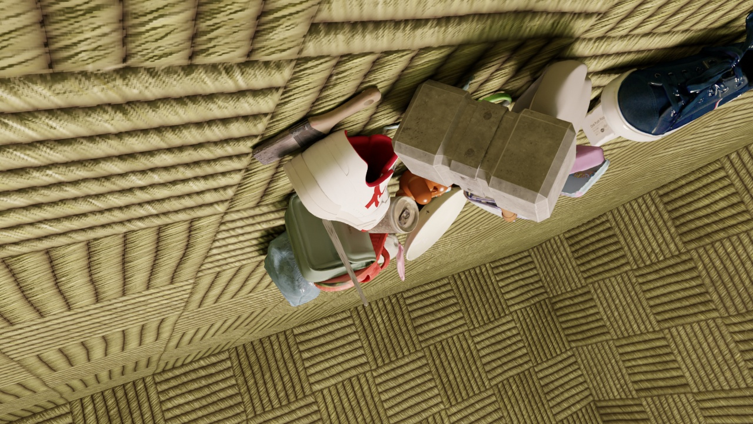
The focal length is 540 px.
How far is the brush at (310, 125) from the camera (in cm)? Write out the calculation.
Opposite edges: (257, 160), (379, 91)
Physical size across the view ≈ 14.2 cm
Apparent size = √((379 − 257)² + (160 − 91)²) = 140 px
Depth = focal length × physical size ÷ apparent size = 540 × 14.2 ÷ 140 = 54.8 cm
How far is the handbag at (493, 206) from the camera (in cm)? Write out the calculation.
Opposite edges: (467, 191), (523, 219)
Physical size across the view ≈ 12.3 cm
Apparent size = √((523 − 467)² + (219 − 191)²) = 63 px
Depth = focal length × physical size ÷ apparent size = 540 × 12.3 ÷ 63 = 105.4 cm
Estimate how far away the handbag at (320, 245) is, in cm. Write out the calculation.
Opposite edges: (295, 194), (323, 281)
Physical size across the view ≈ 12.7 cm
Apparent size = √((323 − 295)² + (281 − 194)²) = 91 px
Depth = focal length × physical size ÷ apparent size = 540 × 12.7 ÷ 91 = 75.4 cm
